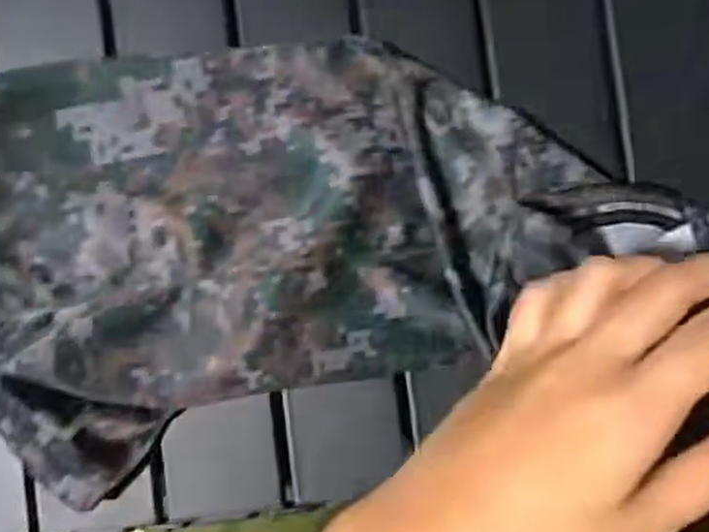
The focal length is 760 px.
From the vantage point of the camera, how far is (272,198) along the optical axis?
0.343 metres

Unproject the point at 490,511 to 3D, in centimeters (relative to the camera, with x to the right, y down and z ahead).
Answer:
(4.1, 7.3, 23.1)

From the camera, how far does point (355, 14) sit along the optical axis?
1.179 ft

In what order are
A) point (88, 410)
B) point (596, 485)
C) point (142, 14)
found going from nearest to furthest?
point (596, 485), point (88, 410), point (142, 14)

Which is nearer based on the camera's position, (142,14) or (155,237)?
(155,237)

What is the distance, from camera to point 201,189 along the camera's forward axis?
34.6cm

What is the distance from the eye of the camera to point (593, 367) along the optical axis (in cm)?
23.5

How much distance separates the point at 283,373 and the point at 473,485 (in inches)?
4.95

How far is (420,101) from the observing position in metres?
0.340

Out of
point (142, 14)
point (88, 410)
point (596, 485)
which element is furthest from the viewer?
point (142, 14)

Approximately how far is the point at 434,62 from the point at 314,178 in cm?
8.1

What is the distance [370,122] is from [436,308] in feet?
0.301

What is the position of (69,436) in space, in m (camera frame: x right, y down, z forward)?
(-0.124, 0.074, 0.330)

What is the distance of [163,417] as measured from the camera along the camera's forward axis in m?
0.341

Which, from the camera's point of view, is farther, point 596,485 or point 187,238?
point 187,238

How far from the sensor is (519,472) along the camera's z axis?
0.762 ft

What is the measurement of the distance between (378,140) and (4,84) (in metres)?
0.174

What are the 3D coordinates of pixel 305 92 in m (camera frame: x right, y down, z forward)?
(-0.023, -0.082, 0.354)

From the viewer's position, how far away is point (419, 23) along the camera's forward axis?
1.168 feet

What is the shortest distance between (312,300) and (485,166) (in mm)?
99

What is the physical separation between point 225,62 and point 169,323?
0.403ft

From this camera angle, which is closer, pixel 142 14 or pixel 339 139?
pixel 339 139

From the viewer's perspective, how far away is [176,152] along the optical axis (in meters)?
0.351
